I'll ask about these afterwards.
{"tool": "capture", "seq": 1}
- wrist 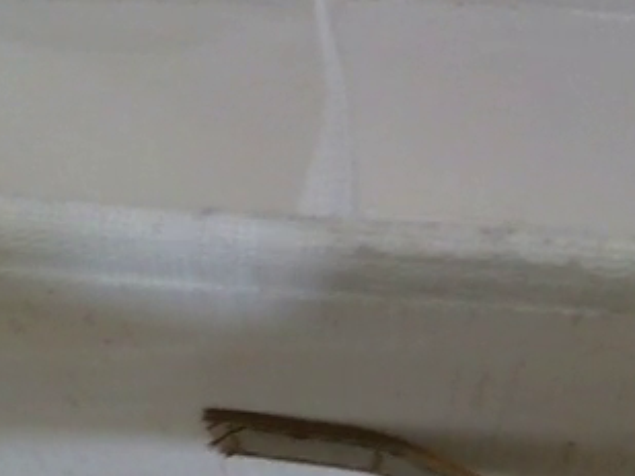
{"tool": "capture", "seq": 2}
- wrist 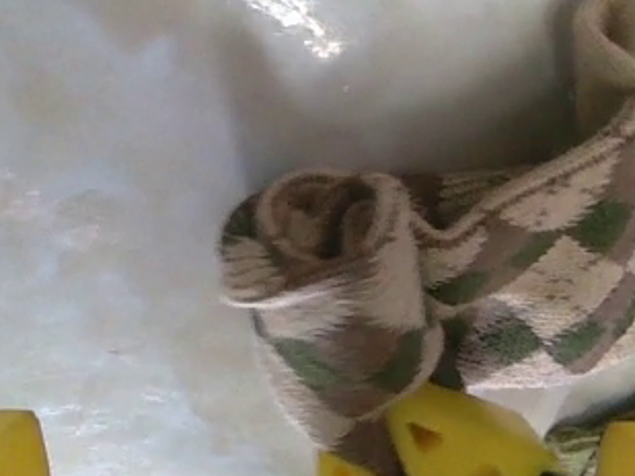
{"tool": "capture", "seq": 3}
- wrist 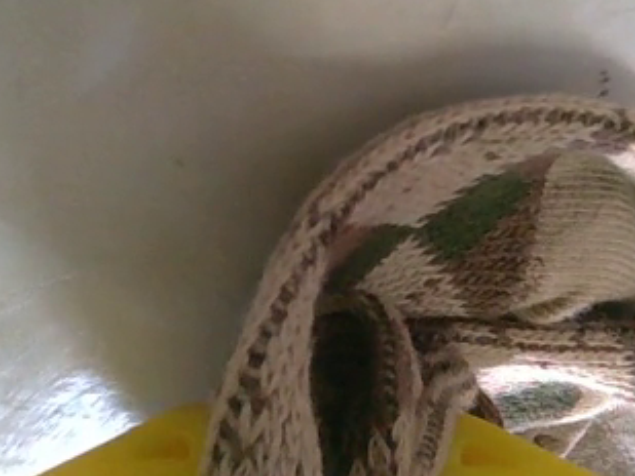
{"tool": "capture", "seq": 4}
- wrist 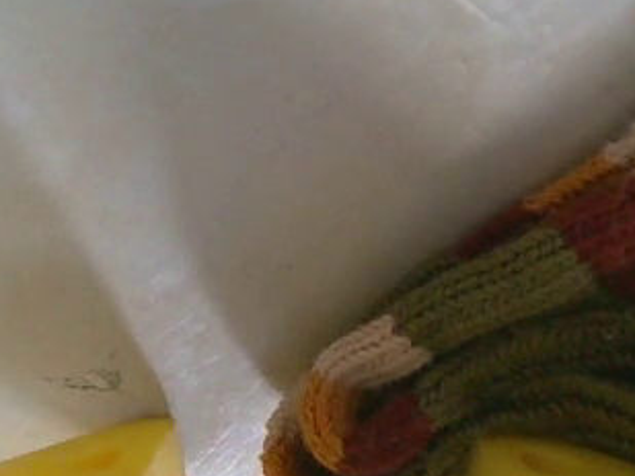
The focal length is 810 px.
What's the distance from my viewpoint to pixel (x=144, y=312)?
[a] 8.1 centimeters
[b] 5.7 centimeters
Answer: [a] 8.1 centimeters
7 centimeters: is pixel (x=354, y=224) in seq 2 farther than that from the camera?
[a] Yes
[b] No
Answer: [a] Yes
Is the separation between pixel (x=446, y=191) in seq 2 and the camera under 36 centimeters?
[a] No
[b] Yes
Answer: [b] Yes
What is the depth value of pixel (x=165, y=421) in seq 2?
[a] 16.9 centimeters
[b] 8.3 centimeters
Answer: [a] 16.9 centimeters
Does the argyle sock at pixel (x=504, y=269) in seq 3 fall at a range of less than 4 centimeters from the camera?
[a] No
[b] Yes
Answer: [a] No
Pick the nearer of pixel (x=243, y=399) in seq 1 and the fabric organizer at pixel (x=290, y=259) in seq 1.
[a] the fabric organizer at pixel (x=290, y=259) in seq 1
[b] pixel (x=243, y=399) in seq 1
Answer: [a] the fabric organizer at pixel (x=290, y=259) in seq 1
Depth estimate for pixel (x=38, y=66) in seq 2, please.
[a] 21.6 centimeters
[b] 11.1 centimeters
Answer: [b] 11.1 centimeters
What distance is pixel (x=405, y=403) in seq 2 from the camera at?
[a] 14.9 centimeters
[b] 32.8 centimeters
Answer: [a] 14.9 centimeters
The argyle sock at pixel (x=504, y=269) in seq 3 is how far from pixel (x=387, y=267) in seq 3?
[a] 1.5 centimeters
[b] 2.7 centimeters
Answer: [a] 1.5 centimeters
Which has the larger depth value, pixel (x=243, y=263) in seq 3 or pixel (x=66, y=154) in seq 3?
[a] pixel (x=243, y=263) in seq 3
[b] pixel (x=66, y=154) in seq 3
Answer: [a] pixel (x=243, y=263) in seq 3
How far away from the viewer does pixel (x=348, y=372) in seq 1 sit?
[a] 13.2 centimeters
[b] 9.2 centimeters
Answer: [b] 9.2 centimeters
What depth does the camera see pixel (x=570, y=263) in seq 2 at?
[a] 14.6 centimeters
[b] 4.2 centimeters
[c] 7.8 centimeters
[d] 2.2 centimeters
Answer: [a] 14.6 centimeters
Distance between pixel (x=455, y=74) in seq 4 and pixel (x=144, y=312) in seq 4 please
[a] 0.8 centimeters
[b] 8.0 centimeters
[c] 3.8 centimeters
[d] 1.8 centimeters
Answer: [c] 3.8 centimeters
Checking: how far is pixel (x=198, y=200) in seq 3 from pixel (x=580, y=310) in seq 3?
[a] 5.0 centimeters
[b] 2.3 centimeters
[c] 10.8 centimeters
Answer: [a] 5.0 centimeters
